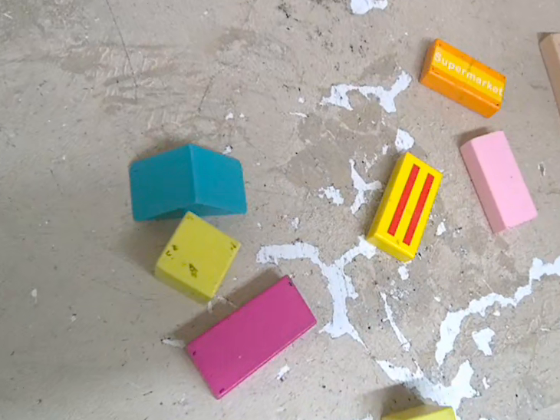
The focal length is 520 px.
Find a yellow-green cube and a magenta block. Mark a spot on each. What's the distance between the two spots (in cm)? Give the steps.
Yellow-green cube: pixel (193, 264), depth ≈ 24.2 cm
Magenta block: pixel (270, 322), depth ≈ 26.3 cm
Offset in the image plane ≈ 4.4 cm
Depth offset = 26.3 − 24.2 = 2.1 cm
Straight-line distance = √(offset in the image plane² + depth offset²) = √(4.4² + 2.1²) = 4.9 cm
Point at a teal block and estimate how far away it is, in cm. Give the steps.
Location: (183, 181)
Edges: (130, 185), (242, 177)
Apparent size = √((242 − 130)² + (185 − 177)²) = 112 px
Physical size ≈ 5.7 cm
Depth = focal length × physical size / apparent size = 520 × 5.7 / 112 = 26.5 cm
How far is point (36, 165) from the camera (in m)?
0.26
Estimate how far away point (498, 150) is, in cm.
34.7
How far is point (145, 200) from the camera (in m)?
0.26
